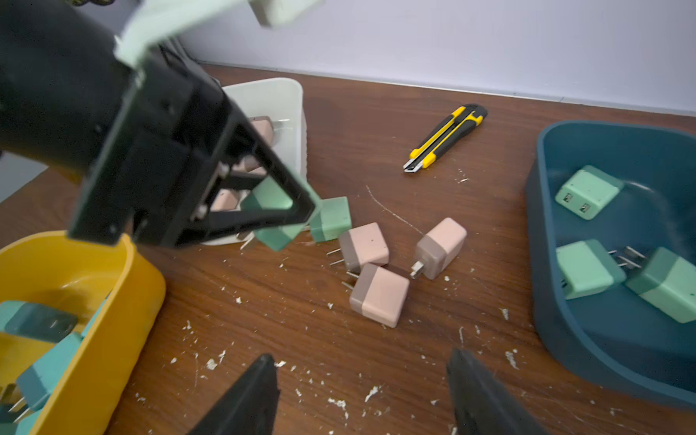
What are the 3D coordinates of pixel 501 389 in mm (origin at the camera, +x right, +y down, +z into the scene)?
(42, 44, 70)

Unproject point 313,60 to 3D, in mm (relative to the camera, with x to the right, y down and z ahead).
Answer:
(-72, -305, 547)

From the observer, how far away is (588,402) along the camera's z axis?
0.654 feet

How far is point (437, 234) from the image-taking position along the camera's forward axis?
10.27 inches

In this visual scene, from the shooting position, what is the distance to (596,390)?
8.00 inches

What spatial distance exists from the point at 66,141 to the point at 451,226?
269mm

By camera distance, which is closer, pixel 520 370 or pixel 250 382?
pixel 250 382

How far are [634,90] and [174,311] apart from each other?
0.680 meters

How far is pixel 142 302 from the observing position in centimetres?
25.5

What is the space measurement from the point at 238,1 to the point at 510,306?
297mm

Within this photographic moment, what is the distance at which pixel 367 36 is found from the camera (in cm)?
47.2

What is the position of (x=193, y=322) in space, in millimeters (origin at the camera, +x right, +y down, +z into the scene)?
(-164, 104, 280)

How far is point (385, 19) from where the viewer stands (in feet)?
1.451

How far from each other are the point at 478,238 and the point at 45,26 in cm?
34.0

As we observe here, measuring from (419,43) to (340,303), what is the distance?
423 mm

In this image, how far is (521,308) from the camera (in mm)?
248

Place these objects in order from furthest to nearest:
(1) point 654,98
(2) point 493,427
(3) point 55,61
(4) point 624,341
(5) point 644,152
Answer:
(1) point 654,98
(5) point 644,152
(4) point 624,341
(3) point 55,61
(2) point 493,427

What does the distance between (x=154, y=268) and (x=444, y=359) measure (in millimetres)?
307

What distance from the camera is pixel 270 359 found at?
0.302 ft

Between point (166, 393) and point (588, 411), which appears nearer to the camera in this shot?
point (588, 411)

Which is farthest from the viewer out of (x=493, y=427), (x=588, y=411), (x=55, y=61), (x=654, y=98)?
(x=654, y=98)

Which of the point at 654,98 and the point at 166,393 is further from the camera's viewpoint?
the point at 654,98

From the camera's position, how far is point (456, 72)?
0.454m
